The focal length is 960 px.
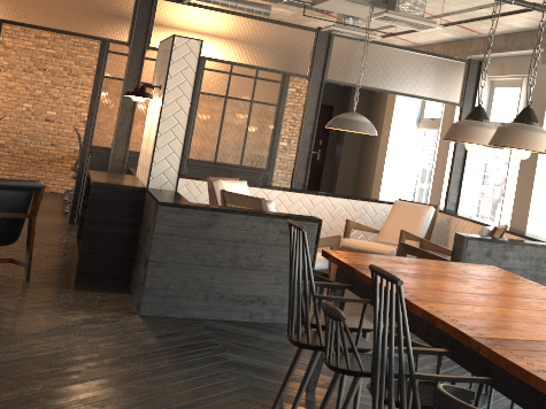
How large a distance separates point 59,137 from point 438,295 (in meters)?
12.2

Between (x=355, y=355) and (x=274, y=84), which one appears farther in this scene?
(x=274, y=84)

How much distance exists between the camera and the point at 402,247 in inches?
343

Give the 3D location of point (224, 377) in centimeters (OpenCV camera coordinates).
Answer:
(-24, 100, 601)

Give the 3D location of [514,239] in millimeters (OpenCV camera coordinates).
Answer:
(2050, 330, 8259)

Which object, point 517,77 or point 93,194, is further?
point 517,77

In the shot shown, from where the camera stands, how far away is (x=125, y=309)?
7.75 m

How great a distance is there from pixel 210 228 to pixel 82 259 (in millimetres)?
1477

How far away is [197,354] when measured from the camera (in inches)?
257

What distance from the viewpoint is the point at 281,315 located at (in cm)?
775

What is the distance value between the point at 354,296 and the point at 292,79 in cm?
783

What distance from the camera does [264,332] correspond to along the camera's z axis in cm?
738

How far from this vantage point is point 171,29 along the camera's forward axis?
1154 centimetres

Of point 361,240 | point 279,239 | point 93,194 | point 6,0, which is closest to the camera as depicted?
point 279,239

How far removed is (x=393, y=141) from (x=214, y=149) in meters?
3.98

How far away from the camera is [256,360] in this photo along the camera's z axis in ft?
21.3

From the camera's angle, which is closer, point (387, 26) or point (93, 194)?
point (93, 194)

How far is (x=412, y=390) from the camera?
3385 millimetres

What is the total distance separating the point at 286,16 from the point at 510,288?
980 centimetres

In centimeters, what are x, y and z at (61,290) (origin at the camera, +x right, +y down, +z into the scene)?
(-150, 64, 827)

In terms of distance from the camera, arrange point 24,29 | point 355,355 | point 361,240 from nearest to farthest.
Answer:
1. point 355,355
2. point 361,240
3. point 24,29

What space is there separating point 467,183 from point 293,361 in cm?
850

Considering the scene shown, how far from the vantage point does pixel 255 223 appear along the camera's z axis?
7646 millimetres
